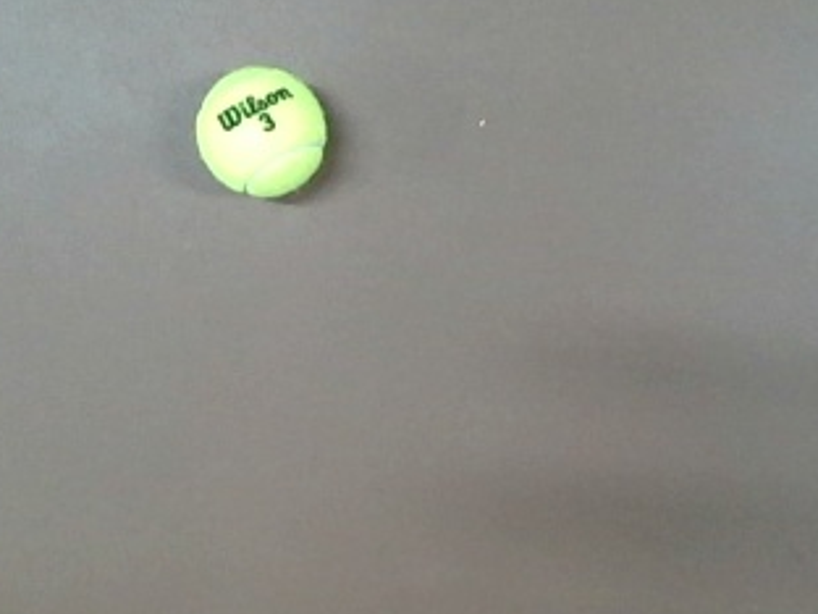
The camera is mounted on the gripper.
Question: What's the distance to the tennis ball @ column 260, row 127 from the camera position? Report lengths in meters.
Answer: About 0.519 m.

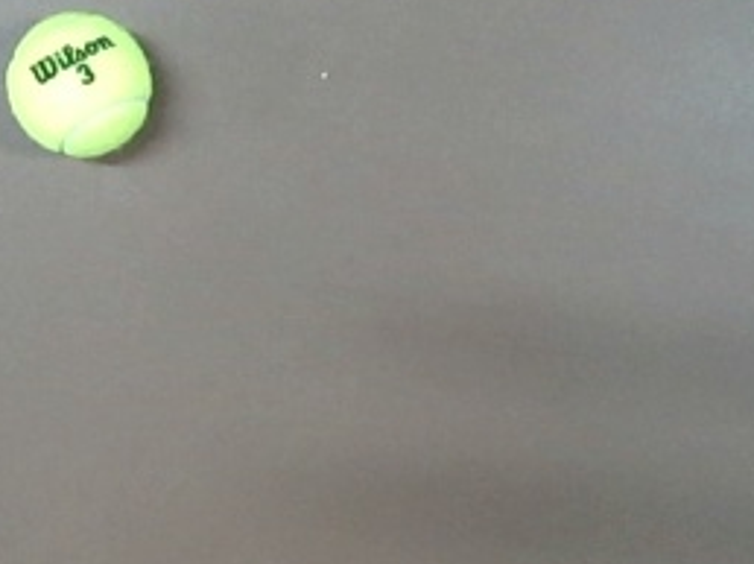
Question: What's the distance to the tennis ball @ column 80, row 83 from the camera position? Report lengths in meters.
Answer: About 0.522 m.

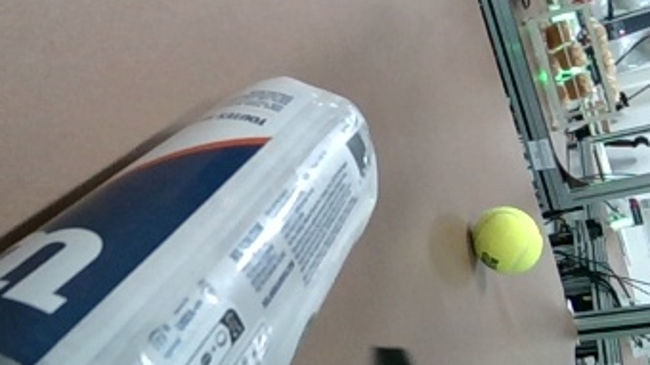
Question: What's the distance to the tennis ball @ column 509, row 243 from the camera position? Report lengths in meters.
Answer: About 0.723 m.

